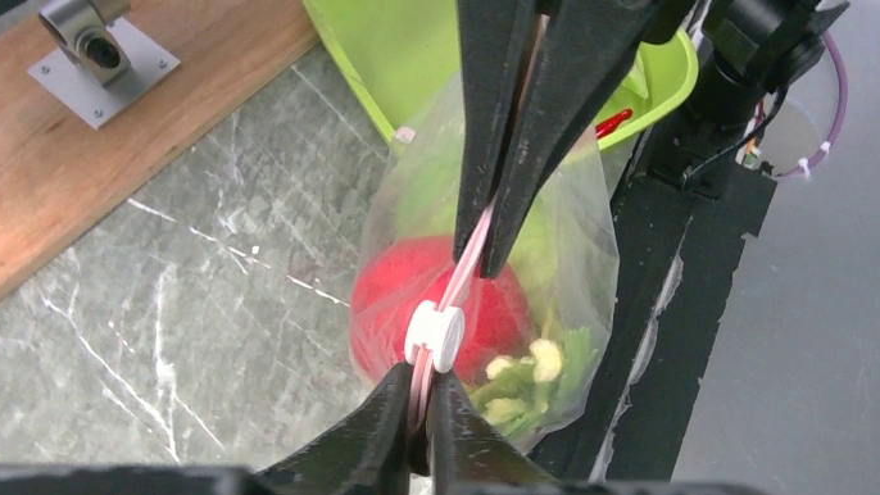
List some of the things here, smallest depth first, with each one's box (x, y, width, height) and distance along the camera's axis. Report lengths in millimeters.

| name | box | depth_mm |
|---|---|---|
| green artificial vegetable | [470, 312, 129, 129] | 184 |
| metal bracket | [28, 0, 152, 130] | 471 |
| green plastic bin | [304, 0, 394, 149] | 535 |

